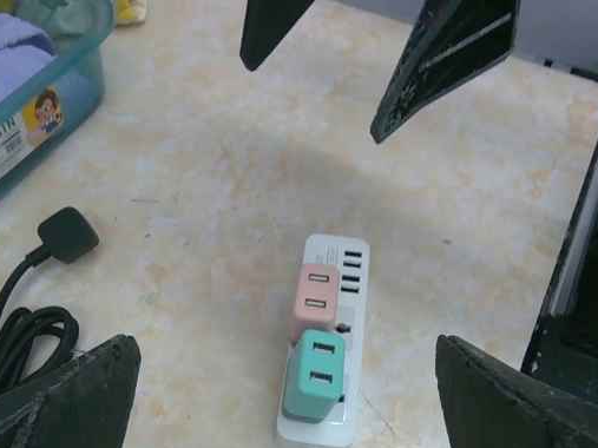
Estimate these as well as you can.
> With columns numbered from the left edge, is the column shift that would bring the black plug seen at <66, 235> to the centre negative or positive?
positive
> Which half of the picture would contain the black plug seen at <66, 235>, left or right, after a flip that keeps the top and bottom edges where they are?
right
